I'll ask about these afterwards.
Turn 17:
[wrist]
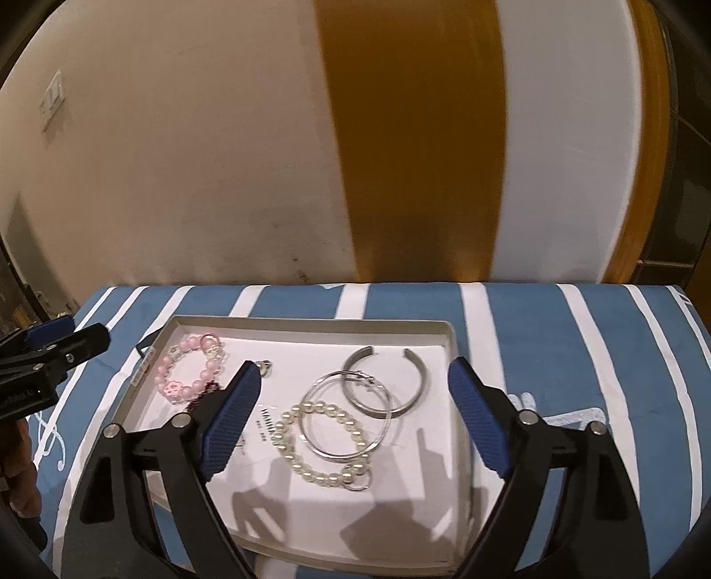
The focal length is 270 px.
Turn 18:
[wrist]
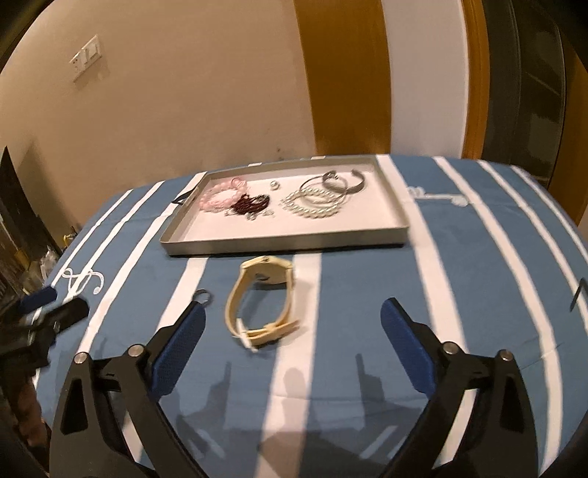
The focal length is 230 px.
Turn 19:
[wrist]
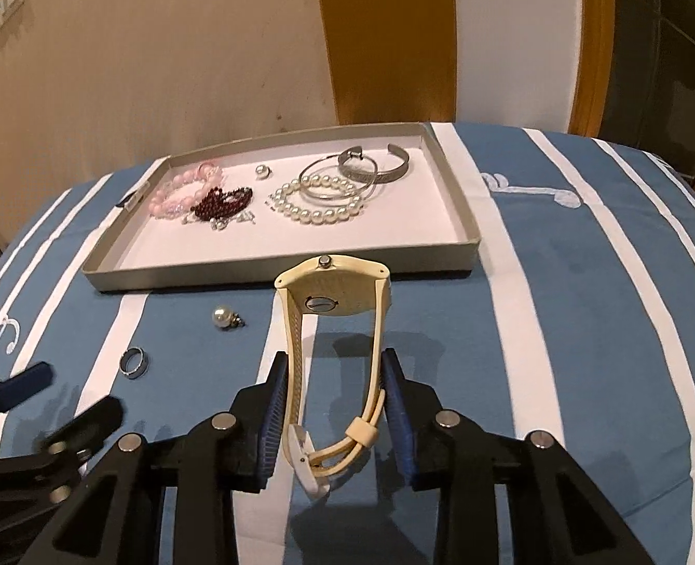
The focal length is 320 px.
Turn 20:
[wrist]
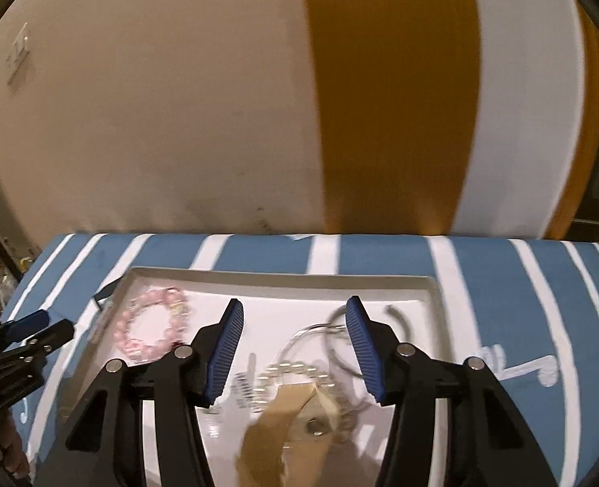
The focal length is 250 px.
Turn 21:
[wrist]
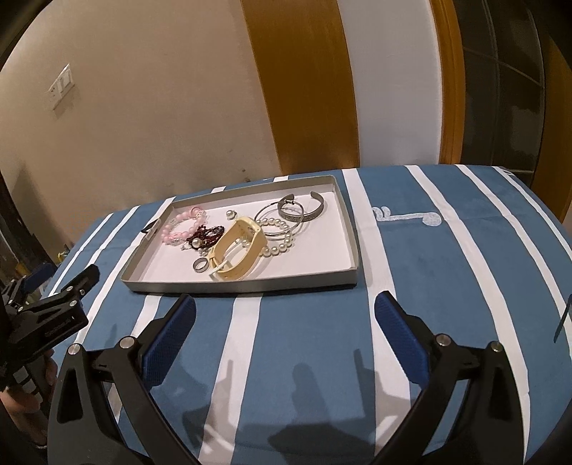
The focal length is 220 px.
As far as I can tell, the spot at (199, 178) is 19.1 inches from the camera.
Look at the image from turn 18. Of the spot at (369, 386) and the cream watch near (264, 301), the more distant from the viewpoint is the cream watch near (264, 301).
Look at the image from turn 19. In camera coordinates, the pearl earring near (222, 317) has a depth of 7.1 inches.
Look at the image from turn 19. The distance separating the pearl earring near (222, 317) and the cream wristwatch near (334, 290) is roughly 3.4 inches.
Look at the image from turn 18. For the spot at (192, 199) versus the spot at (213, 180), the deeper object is the spot at (213, 180).
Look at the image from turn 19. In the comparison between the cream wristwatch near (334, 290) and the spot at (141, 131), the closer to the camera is the cream wristwatch near (334, 290).
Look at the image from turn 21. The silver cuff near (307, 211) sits 12.4 inches from the camera.
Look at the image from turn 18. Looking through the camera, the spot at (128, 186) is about 22.6 inches away.
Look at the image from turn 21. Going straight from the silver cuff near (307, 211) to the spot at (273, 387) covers 9.1 inches.
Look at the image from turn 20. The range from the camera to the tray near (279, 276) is 8.1 inches.
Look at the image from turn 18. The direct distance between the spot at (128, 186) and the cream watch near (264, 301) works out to 26.0 inches.
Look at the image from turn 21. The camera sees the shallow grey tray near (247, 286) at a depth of 8.3 inches.
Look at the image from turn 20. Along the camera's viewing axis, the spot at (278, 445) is 4.4 inches out.
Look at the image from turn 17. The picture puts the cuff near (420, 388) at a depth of 7.8 inches.
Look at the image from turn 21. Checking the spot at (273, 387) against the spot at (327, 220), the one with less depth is the spot at (273, 387).
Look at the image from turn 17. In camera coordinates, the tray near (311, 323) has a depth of 9.6 inches.
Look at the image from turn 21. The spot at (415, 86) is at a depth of 11.8 inches.
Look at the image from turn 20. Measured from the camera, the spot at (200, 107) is 9.1 inches away.
